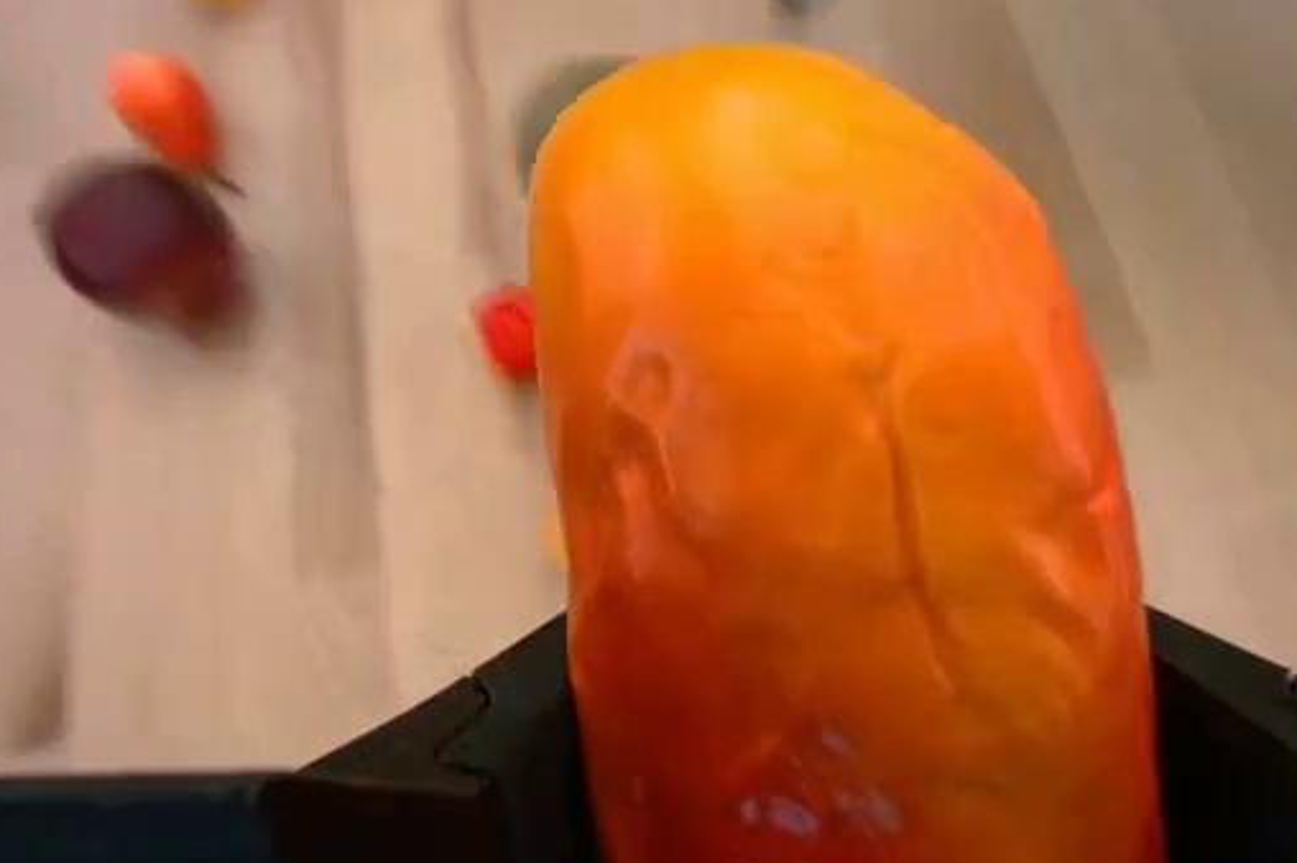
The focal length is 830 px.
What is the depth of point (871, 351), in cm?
6.2
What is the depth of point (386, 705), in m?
0.23
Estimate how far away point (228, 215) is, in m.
0.28
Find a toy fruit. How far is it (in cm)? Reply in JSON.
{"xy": [859, 624], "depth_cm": 6.0}
